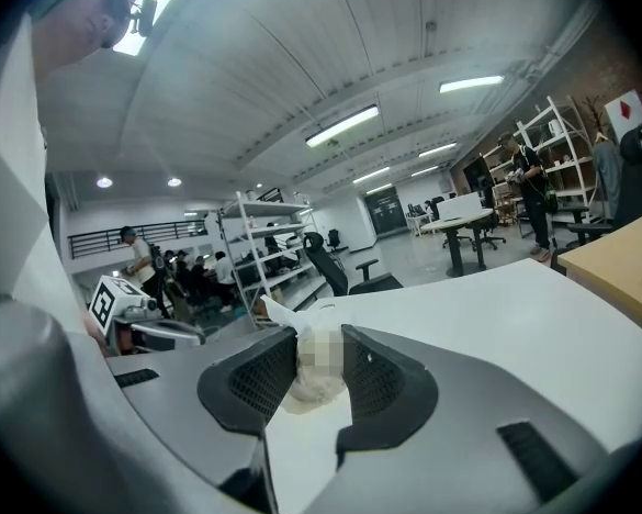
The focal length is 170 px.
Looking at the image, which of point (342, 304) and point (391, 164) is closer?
point (342, 304)

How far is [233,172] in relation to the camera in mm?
2781

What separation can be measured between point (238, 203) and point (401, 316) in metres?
2.27

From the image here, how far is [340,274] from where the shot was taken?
1.54m

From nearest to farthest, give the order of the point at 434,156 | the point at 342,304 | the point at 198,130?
the point at 342,304 → the point at 198,130 → the point at 434,156

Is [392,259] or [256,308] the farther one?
[392,259]

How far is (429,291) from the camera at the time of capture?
448mm

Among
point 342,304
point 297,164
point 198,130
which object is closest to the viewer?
point 342,304

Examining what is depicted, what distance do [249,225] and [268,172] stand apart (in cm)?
210.5

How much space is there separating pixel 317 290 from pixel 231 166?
2.99m

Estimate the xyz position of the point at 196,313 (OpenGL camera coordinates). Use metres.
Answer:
(-2.394, -1.129, -2.708)

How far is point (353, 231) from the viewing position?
554.6cm

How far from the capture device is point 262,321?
7.925 ft

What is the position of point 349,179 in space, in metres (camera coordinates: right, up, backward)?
(0.966, 2.590, -5.181)

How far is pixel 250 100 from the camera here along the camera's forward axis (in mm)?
1459

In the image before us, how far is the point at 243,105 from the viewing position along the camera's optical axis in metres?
1.50

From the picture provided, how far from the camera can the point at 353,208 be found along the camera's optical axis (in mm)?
5368

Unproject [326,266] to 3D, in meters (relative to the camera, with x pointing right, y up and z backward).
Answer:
(0.045, -0.077, -1.350)

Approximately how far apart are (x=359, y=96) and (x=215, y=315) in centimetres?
423.8

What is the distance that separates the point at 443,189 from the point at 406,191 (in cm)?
131.0

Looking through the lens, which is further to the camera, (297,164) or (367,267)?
(297,164)

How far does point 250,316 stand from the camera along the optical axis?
2.44 metres

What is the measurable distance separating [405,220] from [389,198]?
96.1 cm
